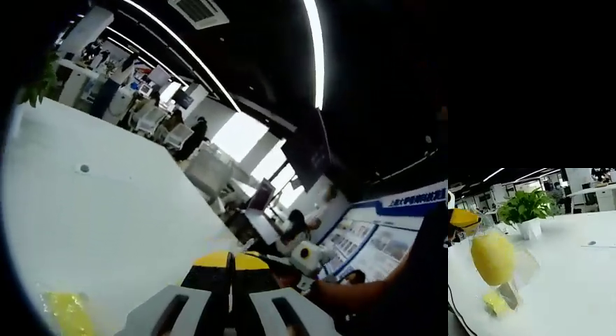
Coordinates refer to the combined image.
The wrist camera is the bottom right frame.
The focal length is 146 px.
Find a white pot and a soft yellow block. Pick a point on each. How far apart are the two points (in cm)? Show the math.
White pot: pixel (530, 229), depth ≈ 94.4 cm
Soft yellow block: pixel (493, 258), depth ≈ 18.4 cm
Offset in the image plane ≈ 7.0 cm
Depth offset = 94.4 - 18.4 = 76.0 cm
Straight-line distance = √(offset in the image plane² + depth offset²) = √(7.0² + 76.0²) = 76.3 cm
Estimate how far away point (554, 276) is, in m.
0.492
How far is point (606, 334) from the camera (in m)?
0.220
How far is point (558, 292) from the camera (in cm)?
40.7
